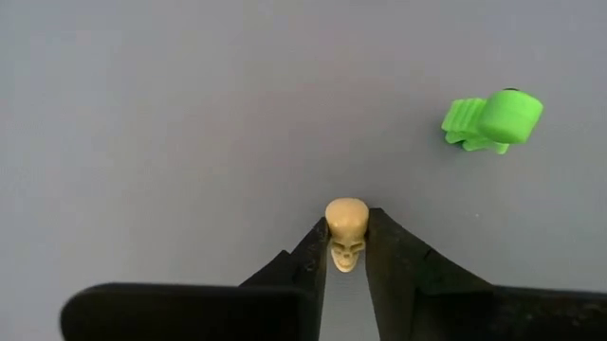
Input: So how far away from us is the cream plastic skull at pixel [346, 232] in this picture?
Output: Approx. 3.7 in
Input: The point at [297, 80] is how far from the camera?
Output: Approx. 4.1 in
Input: How far apart are the point at [345, 157] and the point at [298, 184] in real space, point to point?
Output: Approx. 0.7 in
